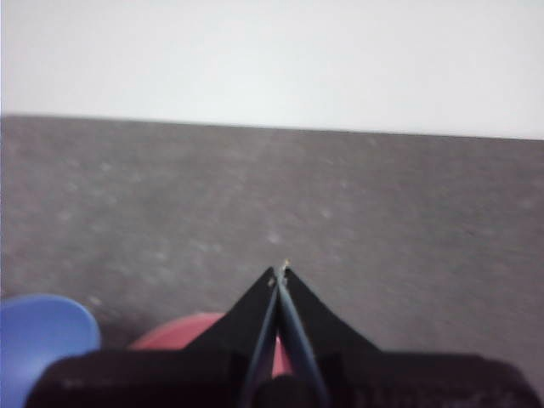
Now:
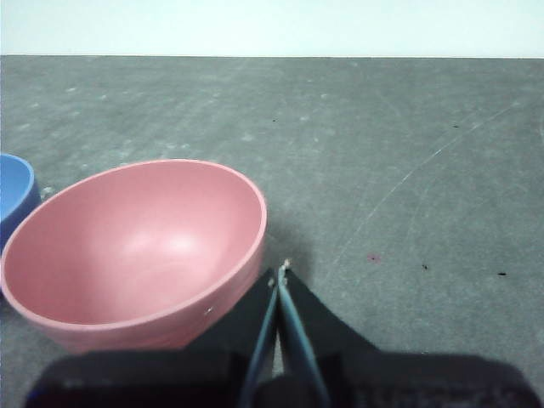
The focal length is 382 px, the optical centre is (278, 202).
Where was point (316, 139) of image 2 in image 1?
[338, 244]
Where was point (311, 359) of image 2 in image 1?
on the gripper
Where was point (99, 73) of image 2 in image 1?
[131, 146]
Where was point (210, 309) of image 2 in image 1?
out of view
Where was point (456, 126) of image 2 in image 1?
[470, 232]
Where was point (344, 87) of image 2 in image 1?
[363, 173]
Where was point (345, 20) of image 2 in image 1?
[363, 99]
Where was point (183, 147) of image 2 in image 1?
[215, 249]
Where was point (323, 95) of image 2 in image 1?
[343, 183]
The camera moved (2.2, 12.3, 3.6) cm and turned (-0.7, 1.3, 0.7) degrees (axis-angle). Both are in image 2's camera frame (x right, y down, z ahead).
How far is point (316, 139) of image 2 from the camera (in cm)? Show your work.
Same point in image 1: (338, 244)
Lens distortion: small
Corrected for the turn = (338, 244) rotated by (0.7, -1.3, -0.7) degrees = (330, 238)
Shift in y = 238 − 139 = 99 px
Pixels from centre = 238 − 202 = 36 px
Depth = (focal length × move down − pixels from centre × move ahead) / shift = (382 × 12.3 − 36 × 3.6) / 99 = (4698.6 − 129.6) / 99 = 4569 / 99 = 46.2 cm
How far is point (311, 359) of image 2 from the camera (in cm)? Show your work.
Same point in image 1: it moves with the camera, so can't triangulate
Depth by eye ≈ 7.8 cm
